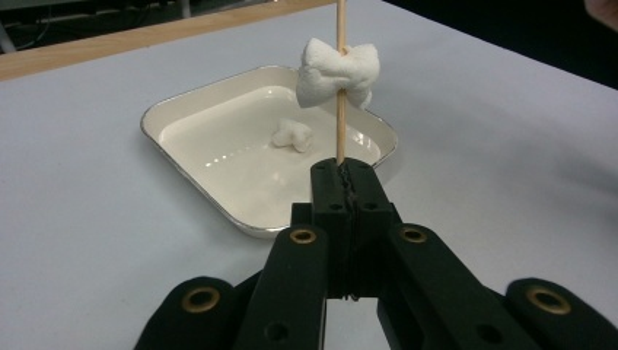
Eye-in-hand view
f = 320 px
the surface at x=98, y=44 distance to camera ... 14 in
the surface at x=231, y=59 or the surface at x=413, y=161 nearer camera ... The surface at x=413, y=161
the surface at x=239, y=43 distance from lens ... 14 in
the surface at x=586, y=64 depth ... 20 in
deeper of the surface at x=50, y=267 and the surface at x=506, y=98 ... The surface at x=506, y=98
